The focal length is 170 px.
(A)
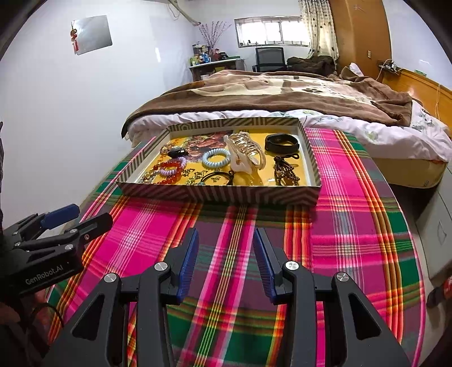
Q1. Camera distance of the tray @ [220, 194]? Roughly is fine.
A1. Around 22 cm

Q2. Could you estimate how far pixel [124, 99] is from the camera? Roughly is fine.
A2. Around 127 cm

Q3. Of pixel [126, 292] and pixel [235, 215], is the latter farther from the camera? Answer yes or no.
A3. Yes

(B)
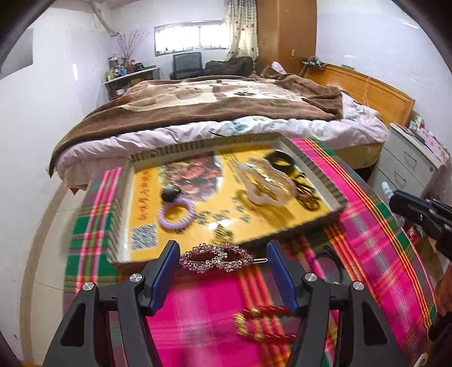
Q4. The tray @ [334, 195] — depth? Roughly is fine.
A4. Around 24 cm

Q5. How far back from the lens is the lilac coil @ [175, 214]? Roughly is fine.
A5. Around 24 cm

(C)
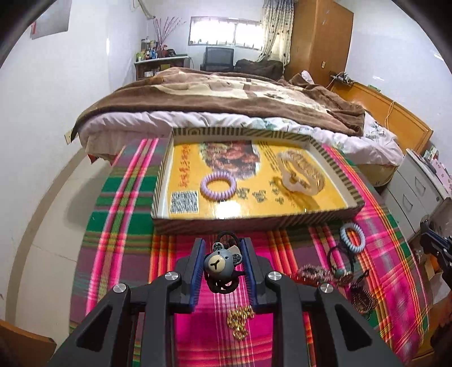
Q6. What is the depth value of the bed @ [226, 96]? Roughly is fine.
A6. Around 80 cm

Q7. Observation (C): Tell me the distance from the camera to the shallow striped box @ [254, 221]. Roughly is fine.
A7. Around 20 cm

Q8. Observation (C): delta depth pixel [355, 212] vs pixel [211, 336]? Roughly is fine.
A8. Around 10 cm

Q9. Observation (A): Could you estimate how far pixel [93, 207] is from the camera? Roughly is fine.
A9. Around 28 cm

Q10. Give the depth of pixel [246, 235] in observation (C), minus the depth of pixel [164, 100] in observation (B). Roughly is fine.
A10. -58 cm

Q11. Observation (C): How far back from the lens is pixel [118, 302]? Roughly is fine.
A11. Around 5 cm

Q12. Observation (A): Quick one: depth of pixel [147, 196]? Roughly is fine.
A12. Around 27 cm

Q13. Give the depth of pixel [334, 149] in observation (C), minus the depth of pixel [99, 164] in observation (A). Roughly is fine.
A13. -75 cm

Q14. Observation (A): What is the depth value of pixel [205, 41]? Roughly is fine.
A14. Around 205 cm

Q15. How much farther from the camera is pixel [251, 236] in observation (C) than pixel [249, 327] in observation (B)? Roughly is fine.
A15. 7 cm

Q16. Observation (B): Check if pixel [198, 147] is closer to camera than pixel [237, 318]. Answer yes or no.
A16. No

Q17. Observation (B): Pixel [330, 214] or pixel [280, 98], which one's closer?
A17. Pixel [330, 214]

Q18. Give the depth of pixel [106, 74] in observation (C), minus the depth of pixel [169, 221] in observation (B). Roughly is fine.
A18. 92 cm

